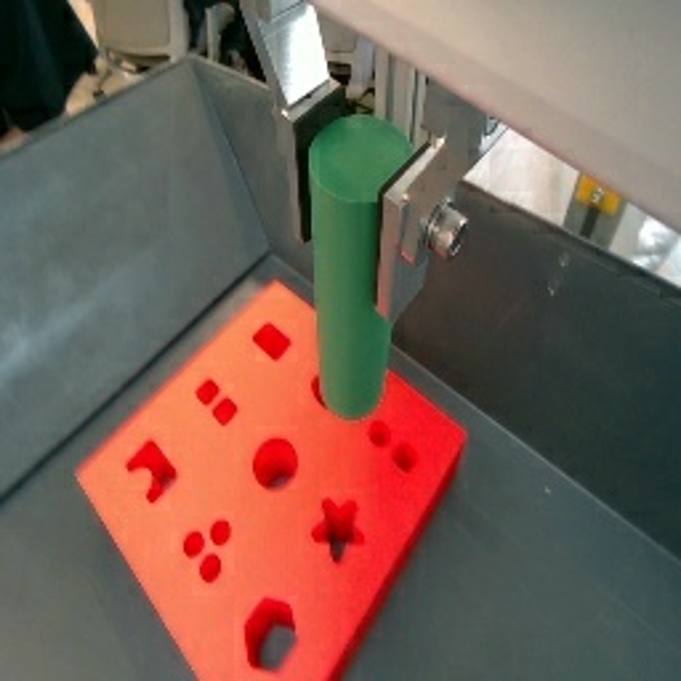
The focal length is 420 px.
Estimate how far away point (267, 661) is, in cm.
29.7
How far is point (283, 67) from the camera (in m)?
0.119
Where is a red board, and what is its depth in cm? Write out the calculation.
Pixel: (248, 514)
Endpoints: (147, 403), (382, 595)
Span in the image = √((382 − 147)² + (595 − 403)²) = 303 px
True span ≈ 23.2 cm
Depth = focal length × true span ÷ span in the image = 420 × 23.2 ÷ 303 = 32.2 cm
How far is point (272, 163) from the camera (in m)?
0.478
